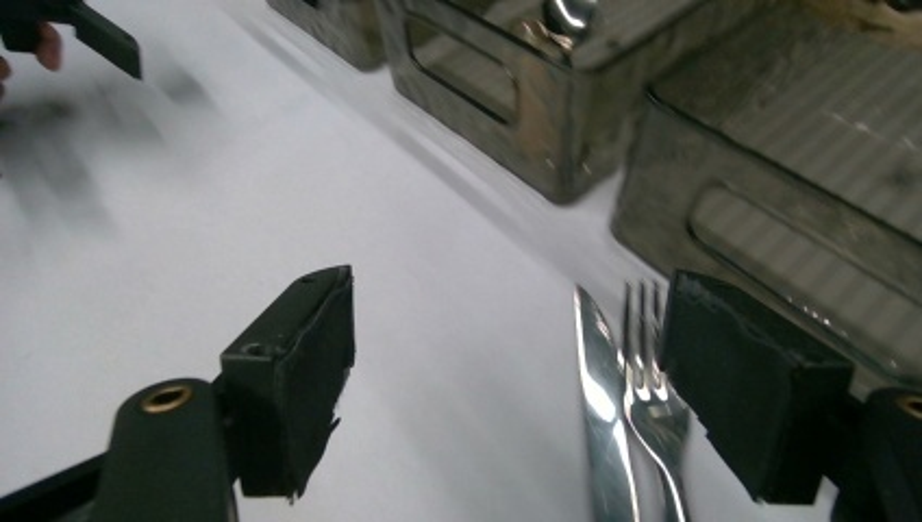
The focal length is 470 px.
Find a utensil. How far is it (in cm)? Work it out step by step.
Position in the image: (612, 473)
Edges: (585, 406), (622, 403)
Size in pixels = √((622 − 585)² + (406 − 403)²) = 37 px
True size ≈ 1.4 cm
Distance from the camera = focal length × true size ÷ size in pixels = 470 × 1.4 ÷ 37 = 17.8 cm
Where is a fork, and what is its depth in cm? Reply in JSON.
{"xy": [655, 407], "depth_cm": 17.5}
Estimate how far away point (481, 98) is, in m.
0.285
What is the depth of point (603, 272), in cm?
21.0
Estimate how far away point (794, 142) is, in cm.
24.6
